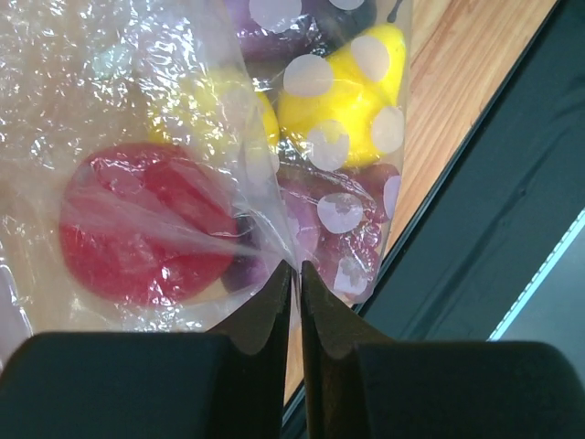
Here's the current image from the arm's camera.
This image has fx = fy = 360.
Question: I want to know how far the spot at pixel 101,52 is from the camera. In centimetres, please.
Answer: ~22.2 cm

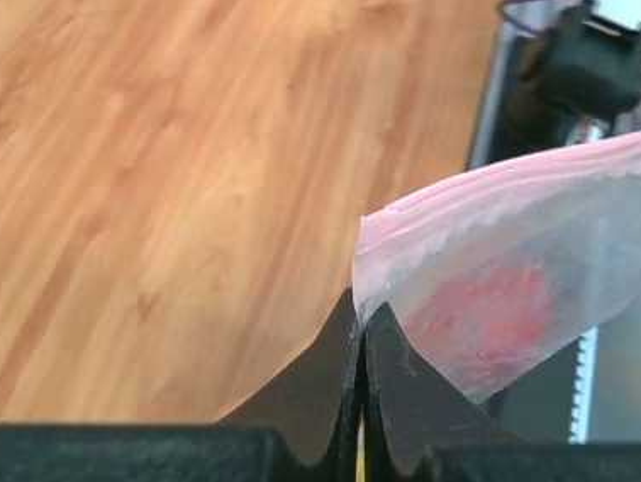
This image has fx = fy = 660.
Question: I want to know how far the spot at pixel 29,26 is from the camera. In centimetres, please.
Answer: ~56.6 cm

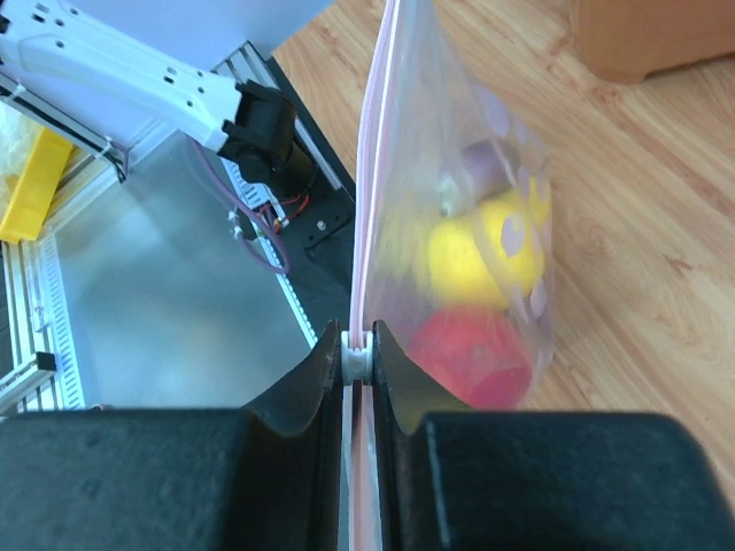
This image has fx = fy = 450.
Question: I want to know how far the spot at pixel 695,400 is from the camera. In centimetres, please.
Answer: ~35.6 cm

